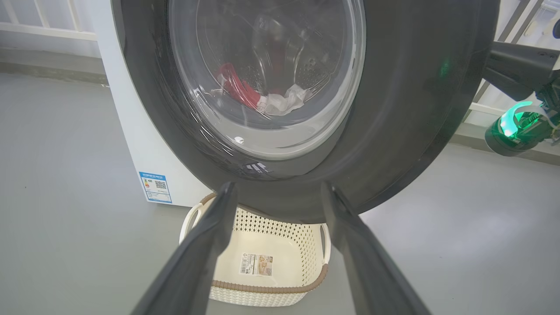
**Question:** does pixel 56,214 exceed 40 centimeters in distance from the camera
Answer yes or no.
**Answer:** yes

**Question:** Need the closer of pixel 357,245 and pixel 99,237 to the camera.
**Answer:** pixel 357,245

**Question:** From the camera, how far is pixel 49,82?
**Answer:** 112.0 centimeters

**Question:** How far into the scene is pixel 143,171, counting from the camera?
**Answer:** 53.4 centimeters

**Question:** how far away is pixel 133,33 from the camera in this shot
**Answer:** 31.4 centimeters

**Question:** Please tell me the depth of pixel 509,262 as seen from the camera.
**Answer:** 66.8 centimeters

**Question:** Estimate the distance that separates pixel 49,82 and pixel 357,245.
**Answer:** 175.7 centimeters

